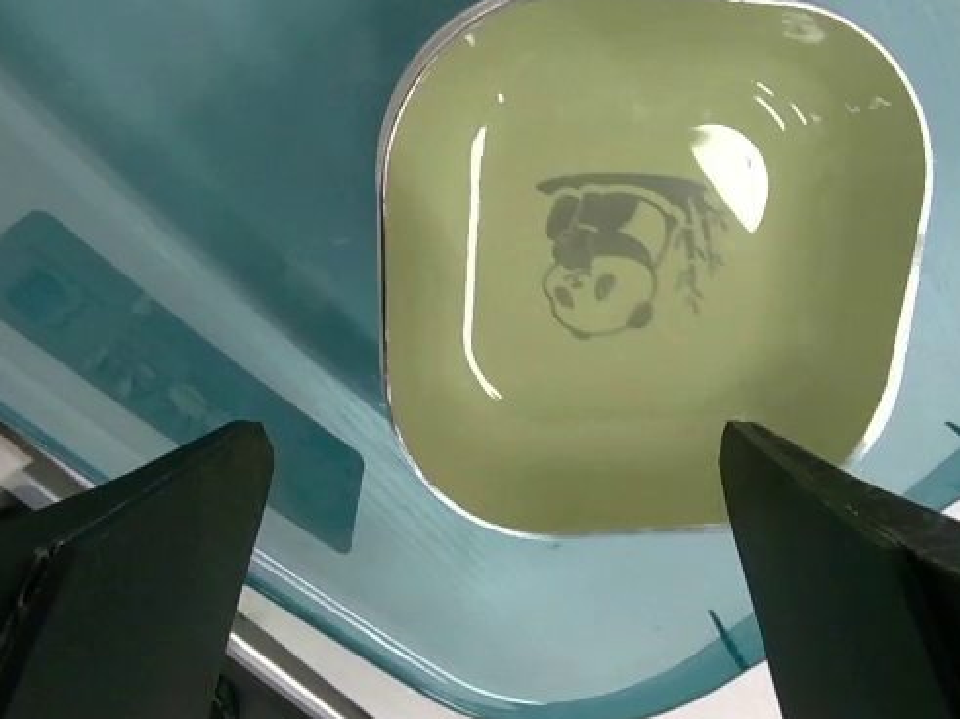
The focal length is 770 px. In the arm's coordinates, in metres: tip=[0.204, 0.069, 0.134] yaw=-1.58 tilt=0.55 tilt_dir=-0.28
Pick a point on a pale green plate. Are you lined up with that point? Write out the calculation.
Pale green plate: pixel (657, 196)
Where the gripper would land: (456, 313)
Error right in the image ≈ 0.061 m
Error up in the image ≈ 0.033 m
Image right, in the arm's axes = (cos(yaw), sin(yaw)) = (cos(-1.58), sin(-1.58)) = (-0.009, -1.000)
Image up, in the arm's axes = (-sin(yaw), cos(yaw)) = (1.000, -0.009)
Move = error right × image right + error up × image up = 0.061 × (-0.009, -1.000) + 0.033 × (1.000, -0.009) = (0.032, -0.061) m
Target = tip + move = (0.204, 0.069) + (0.032, -0.061) = (0.236, 0.008) m
Distance to move = √(0.032² + (-0.061)²) = 0.069 m
Lined up (within 0.02 m)? 0.069 ≥ 0.02, so no
